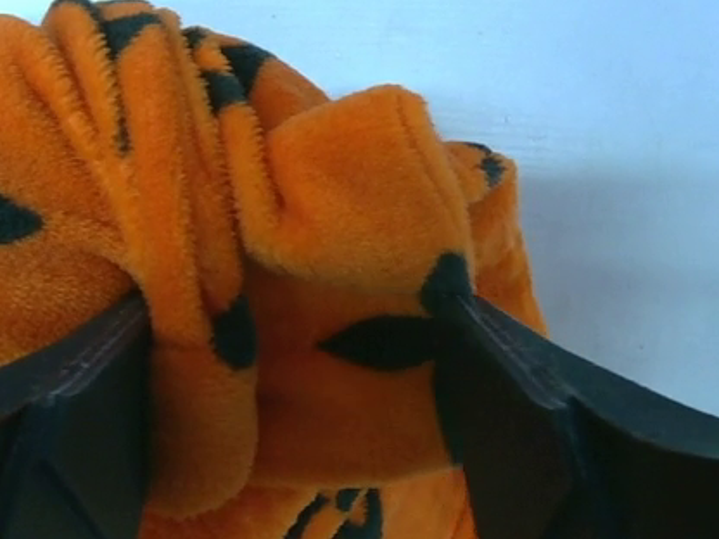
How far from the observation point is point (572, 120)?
32.1cm

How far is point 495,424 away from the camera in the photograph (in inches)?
4.49

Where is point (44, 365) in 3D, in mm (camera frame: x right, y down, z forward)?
(-45, 14, 96)

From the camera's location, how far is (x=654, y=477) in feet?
0.208

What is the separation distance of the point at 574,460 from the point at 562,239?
0.257 metres

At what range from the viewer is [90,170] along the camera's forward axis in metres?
0.122

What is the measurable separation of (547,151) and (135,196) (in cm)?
24.6

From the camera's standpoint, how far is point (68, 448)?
88mm

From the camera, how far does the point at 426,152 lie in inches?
5.16

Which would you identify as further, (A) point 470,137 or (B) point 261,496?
(A) point 470,137

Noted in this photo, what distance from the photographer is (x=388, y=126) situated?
5.15 inches

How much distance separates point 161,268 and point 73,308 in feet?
0.064

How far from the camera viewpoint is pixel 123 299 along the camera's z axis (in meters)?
0.131

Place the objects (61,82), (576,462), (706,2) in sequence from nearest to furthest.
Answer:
(576,462) → (61,82) → (706,2)

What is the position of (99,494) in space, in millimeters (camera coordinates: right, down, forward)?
(-39, 33, 101)

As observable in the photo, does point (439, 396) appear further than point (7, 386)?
Yes

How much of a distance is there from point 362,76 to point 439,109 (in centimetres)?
4.3

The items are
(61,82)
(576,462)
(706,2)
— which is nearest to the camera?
(576,462)

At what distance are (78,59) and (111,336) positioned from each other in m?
0.055

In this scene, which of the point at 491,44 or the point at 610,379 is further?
the point at 491,44

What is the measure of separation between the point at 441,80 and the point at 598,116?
75 mm

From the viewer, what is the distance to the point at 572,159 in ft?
1.057

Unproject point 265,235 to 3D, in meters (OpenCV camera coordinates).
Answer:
(-0.018, -0.006, 0.126)
